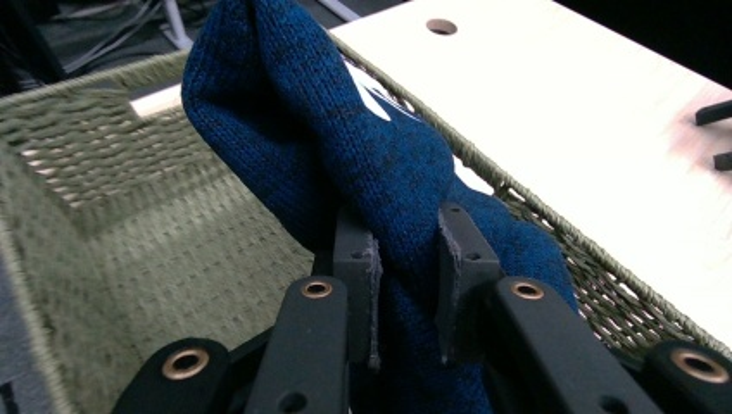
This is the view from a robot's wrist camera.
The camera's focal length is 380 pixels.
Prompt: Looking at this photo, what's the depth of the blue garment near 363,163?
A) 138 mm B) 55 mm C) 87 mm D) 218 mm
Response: C

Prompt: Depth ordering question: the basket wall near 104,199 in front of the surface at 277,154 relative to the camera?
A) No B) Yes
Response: A

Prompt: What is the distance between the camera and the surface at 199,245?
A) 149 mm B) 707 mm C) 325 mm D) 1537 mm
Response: C

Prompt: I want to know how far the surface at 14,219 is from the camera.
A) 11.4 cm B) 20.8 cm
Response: B

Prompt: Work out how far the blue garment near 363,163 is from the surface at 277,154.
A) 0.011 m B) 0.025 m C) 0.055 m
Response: B

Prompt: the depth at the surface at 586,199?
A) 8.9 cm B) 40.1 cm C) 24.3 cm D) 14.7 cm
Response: B

